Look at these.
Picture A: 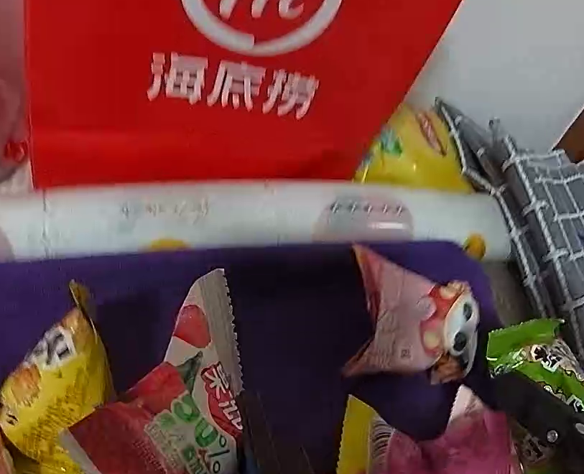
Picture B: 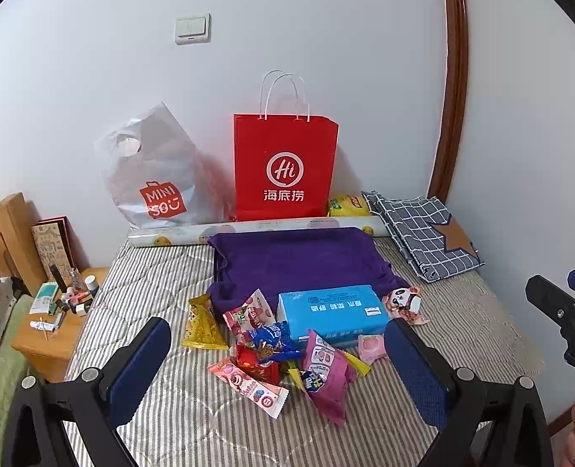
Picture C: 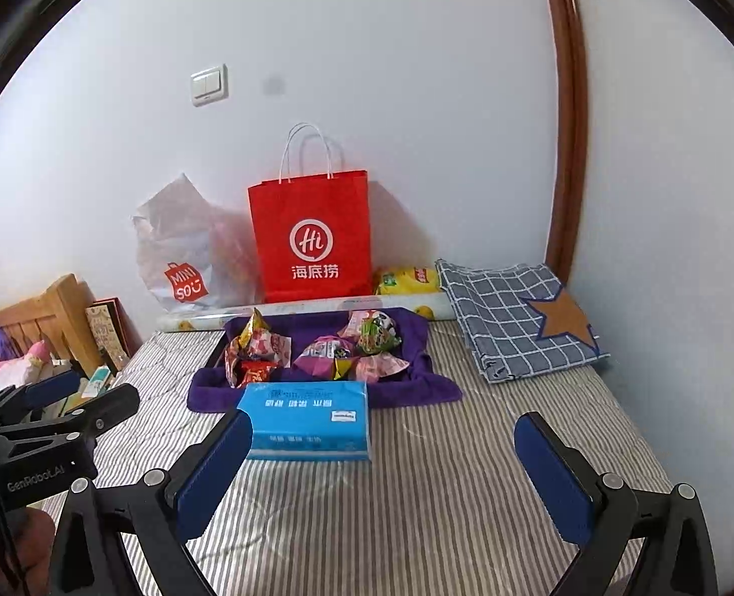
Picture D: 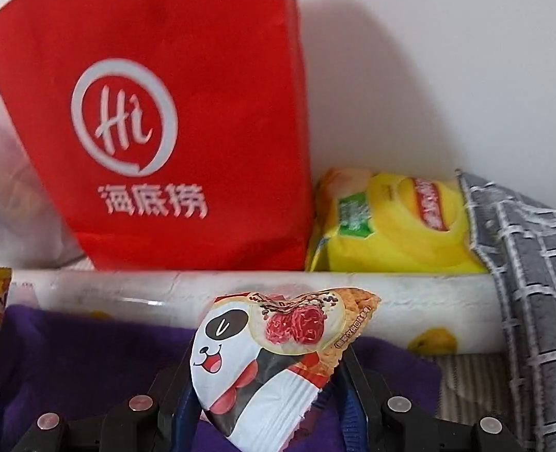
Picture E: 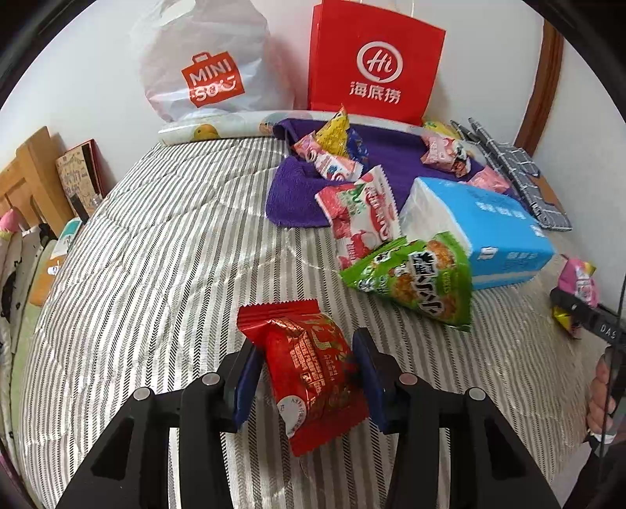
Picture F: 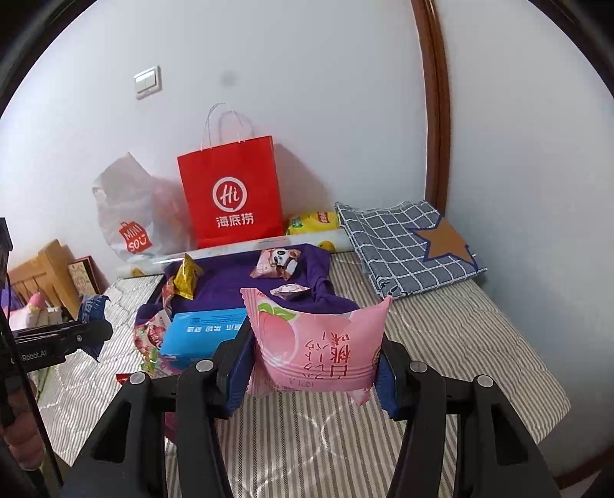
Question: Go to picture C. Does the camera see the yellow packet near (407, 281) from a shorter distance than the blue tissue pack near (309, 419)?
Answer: No

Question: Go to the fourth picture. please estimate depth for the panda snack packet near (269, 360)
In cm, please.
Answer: 7.6 centimetres

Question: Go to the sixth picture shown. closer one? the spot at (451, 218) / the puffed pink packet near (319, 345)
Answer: The puffed pink packet near (319, 345)

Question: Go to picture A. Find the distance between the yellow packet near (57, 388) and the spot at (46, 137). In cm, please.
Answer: 15.1 centimetres

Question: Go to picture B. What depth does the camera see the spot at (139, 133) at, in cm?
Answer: 38.4 centimetres

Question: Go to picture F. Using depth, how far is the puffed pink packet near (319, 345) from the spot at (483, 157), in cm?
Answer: 59.3 centimetres

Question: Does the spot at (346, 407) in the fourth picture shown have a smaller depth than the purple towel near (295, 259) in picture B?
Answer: Yes

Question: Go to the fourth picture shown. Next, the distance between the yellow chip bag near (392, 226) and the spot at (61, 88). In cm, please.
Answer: 26.3 centimetres

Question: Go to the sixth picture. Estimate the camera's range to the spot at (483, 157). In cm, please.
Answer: 41.2 centimetres

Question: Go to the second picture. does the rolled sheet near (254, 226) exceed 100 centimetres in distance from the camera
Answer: No

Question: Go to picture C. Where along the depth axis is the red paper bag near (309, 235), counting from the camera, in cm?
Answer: 57.4 centimetres

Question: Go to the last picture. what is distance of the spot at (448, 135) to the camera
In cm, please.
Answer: 51.5 centimetres

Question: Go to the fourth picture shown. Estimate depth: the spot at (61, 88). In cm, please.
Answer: 16.1 centimetres

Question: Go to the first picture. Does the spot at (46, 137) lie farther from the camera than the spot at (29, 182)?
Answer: No

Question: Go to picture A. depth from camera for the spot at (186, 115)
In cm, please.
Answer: 23.7 centimetres

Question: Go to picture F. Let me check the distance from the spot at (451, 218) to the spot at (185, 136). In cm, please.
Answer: 79.1 centimetres

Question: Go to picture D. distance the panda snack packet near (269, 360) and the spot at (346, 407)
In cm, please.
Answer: 2.7 centimetres

